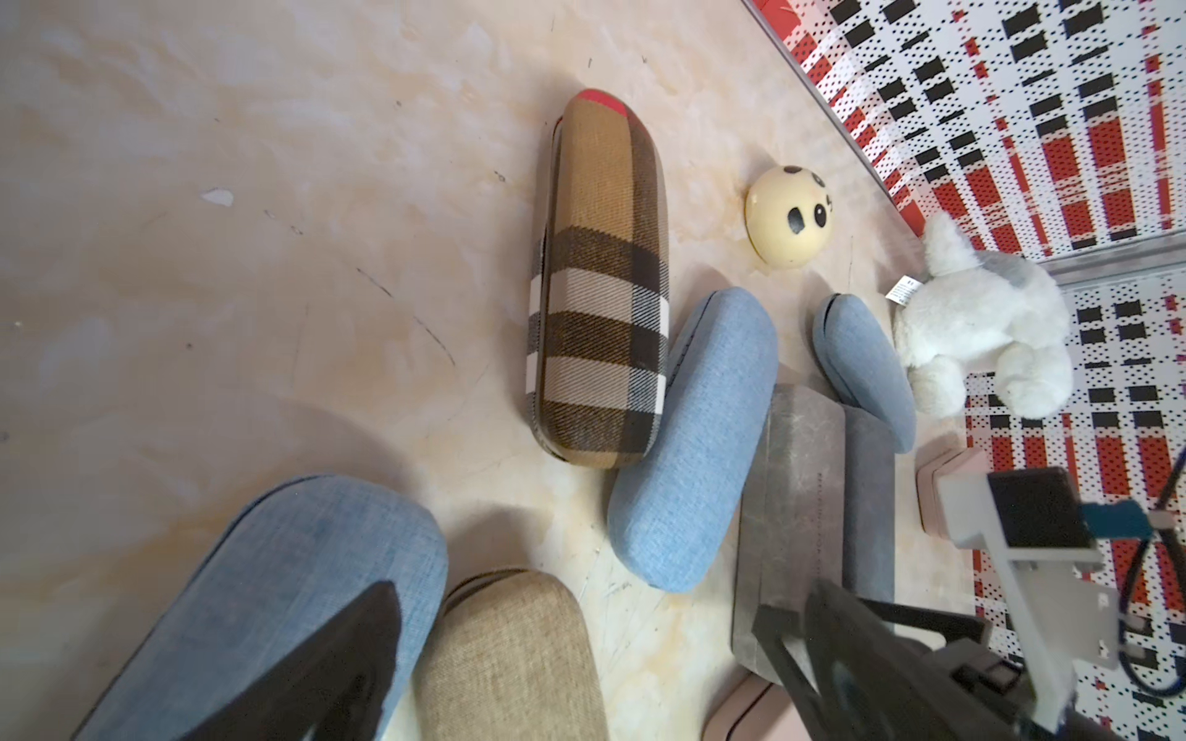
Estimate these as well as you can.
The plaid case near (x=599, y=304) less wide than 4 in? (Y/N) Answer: Y
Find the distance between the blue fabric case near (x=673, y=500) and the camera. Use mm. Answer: 185 mm
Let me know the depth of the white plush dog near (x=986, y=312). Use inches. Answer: 15.3 in
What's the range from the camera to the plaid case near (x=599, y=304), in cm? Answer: 16.4 cm
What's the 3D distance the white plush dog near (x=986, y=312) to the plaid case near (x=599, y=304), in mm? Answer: 427 mm
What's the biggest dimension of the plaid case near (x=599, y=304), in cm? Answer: 15.2 cm
